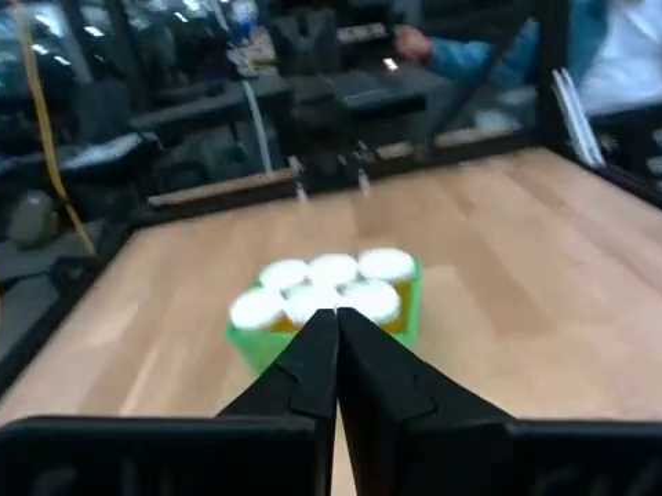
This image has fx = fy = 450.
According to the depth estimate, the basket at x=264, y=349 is 34.5 cm from the camera.
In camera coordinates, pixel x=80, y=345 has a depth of 48.1 cm.
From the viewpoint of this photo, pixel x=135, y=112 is 110.7 cm away.
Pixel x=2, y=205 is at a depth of 321.6 cm.
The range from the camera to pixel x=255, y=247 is 62.7 cm.
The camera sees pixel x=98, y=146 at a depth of 202.9 cm.
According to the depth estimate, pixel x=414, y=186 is 71.3 cm from the camera.
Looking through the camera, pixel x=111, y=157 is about 185.5 cm away.
